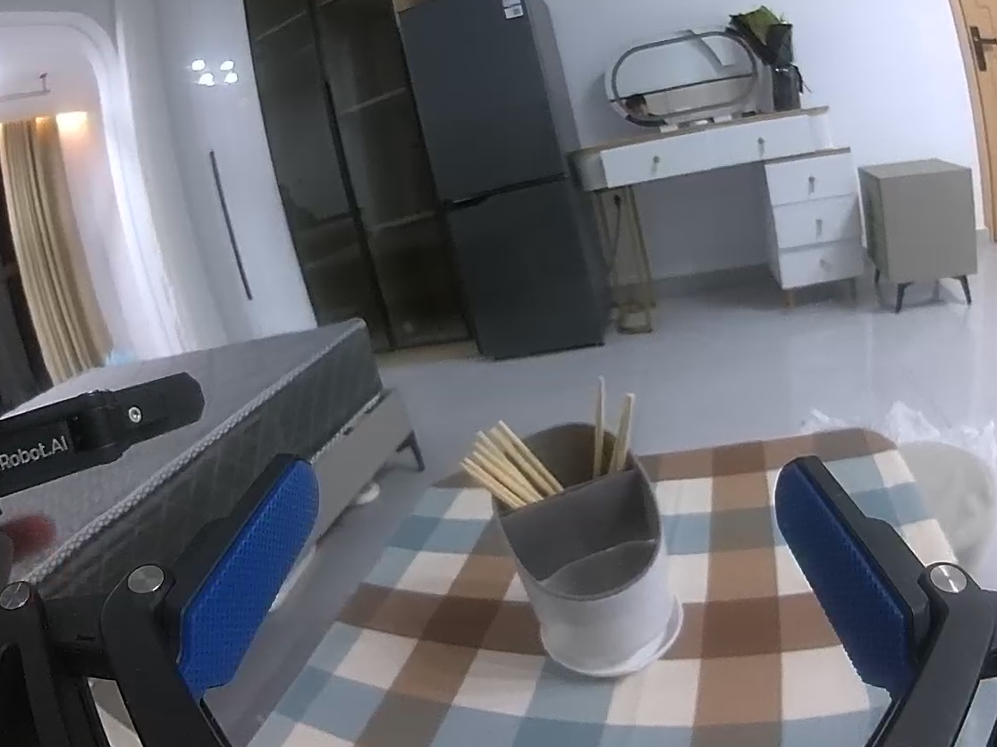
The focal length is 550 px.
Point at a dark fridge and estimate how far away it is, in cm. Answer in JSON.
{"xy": [488, 79], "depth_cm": 182.0}
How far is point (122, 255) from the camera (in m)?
2.624
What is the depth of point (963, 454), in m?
0.657
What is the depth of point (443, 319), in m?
2.280
